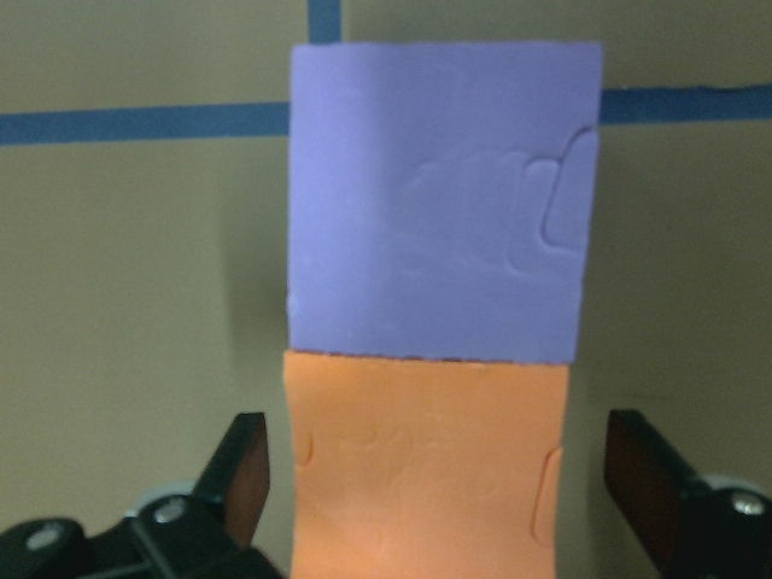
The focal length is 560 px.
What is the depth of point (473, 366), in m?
0.111
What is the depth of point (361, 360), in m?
0.113
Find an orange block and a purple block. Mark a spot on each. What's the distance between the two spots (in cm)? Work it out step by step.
Orange block: at (427, 461), depth ≈ 11.6 cm
Purple block: at (443, 157), depth ≈ 10.3 cm
Offset across the image ≈ 6.0 cm
Depth offset = 11.6 − 10.3 = 1.3 cm
Distance = √(offset across the image² + depth offset²) = √(6.0² + 1.3²) = 6.1 cm
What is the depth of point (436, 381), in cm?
11.2
